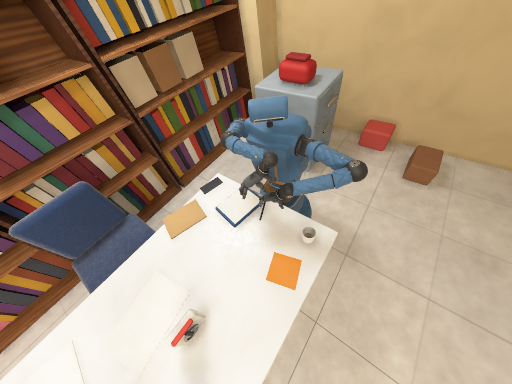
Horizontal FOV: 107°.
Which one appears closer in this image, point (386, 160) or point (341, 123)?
point (386, 160)

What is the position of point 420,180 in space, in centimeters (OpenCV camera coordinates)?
(176.2, -12.3, 204.3)

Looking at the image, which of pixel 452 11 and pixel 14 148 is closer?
pixel 14 148

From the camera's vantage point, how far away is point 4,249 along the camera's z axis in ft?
4.881

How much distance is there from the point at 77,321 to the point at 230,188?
106.5 centimetres

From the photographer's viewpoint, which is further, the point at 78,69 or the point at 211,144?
the point at 211,144

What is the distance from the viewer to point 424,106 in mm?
2085

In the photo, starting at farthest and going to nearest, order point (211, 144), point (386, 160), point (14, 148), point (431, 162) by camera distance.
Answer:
point (211, 144) → point (386, 160) → point (431, 162) → point (14, 148)

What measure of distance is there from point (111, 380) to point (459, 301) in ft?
7.255

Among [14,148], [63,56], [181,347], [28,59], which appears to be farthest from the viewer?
[63,56]

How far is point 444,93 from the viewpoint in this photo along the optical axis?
1.920 m

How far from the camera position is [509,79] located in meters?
1.625

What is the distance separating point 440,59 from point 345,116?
102.5cm

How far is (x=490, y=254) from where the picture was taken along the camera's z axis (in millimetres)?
1582

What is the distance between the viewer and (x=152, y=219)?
2279mm

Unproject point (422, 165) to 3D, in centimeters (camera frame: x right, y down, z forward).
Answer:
(171.3, -27.3, 196.2)

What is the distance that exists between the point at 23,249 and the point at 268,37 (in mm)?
3238

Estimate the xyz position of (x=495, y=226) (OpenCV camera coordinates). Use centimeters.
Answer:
(214.9, 31.0, 171.1)

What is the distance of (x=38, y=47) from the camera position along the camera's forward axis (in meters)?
1.413

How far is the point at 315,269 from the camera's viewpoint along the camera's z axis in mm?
958

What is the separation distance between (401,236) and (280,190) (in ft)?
5.037

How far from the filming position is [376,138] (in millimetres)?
2361

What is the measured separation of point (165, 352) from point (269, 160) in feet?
3.124
